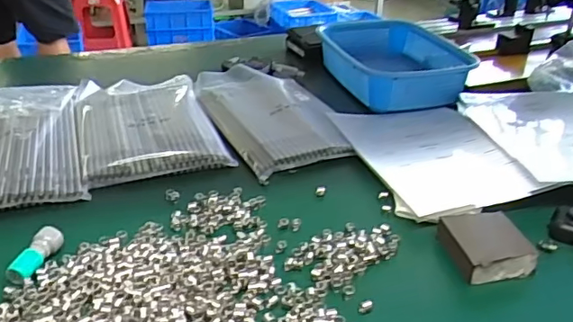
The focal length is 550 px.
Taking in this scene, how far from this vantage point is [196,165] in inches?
27.68

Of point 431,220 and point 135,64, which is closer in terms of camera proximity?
point 431,220

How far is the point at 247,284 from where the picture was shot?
50.2 cm

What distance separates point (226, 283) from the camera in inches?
19.77

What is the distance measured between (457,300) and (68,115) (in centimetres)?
59.9

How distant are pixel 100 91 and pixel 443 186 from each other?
56.9 cm

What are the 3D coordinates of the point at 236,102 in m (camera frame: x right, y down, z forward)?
(-0.079, -0.093, 0.863)

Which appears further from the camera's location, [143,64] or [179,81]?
[143,64]

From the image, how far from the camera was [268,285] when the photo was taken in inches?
19.80

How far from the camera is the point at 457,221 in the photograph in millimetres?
574

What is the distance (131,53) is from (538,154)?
0.872 metres

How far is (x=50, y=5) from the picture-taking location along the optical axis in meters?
2.454

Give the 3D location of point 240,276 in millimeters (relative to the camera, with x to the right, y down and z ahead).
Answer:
(-43, 108, 509)

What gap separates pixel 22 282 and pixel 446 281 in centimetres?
39.8

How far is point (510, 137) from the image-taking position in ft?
4.035

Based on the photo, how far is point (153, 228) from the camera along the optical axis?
1.898 feet

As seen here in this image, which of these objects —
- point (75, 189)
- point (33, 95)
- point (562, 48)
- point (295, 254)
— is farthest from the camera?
point (562, 48)

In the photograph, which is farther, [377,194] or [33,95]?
[33,95]

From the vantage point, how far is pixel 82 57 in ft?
3.574

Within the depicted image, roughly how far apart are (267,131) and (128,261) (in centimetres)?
30.6

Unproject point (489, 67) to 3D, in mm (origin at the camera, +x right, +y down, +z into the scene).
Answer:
(416, -193, 1122)

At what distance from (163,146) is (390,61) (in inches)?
22.49

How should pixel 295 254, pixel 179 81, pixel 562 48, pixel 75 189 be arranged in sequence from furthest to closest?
pixel 562 48 > pixel 179 81 > pixel 75 189 > pixel 295 254
